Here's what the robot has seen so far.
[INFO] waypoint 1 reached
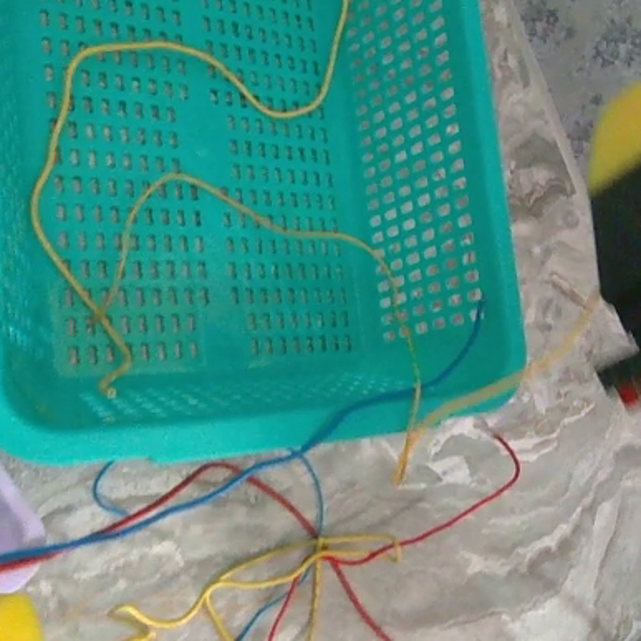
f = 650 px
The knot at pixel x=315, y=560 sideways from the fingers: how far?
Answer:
left: 28mm
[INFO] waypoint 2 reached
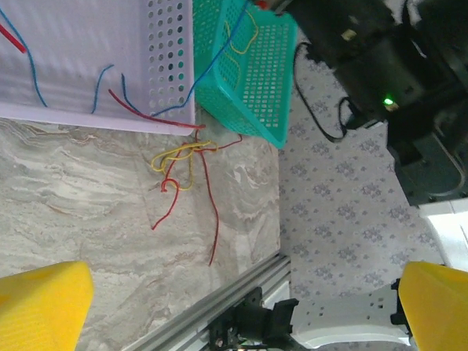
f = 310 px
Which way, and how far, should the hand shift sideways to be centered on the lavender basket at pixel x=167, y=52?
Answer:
left: 99mm
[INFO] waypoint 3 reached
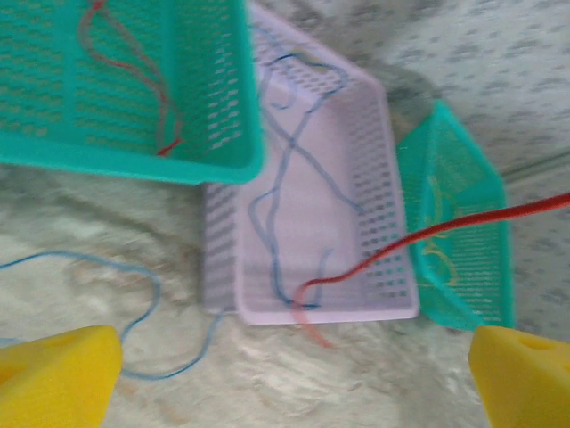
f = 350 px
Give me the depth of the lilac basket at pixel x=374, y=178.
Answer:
approximately 476mm
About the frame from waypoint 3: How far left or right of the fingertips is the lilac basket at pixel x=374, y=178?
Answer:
right: 110mm
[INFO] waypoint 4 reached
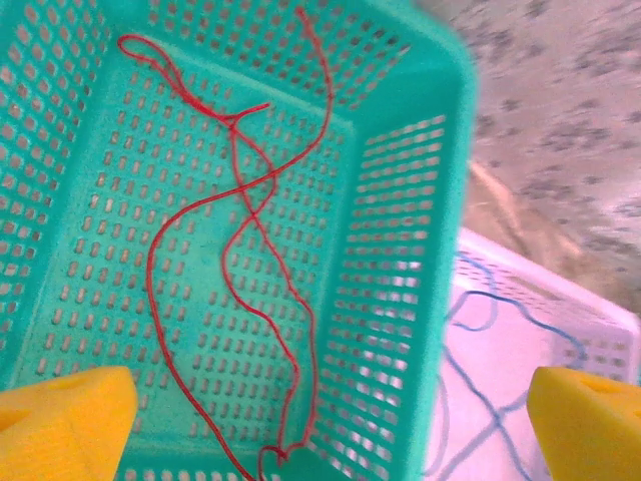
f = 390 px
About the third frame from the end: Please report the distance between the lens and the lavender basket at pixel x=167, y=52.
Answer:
approximately 391mm
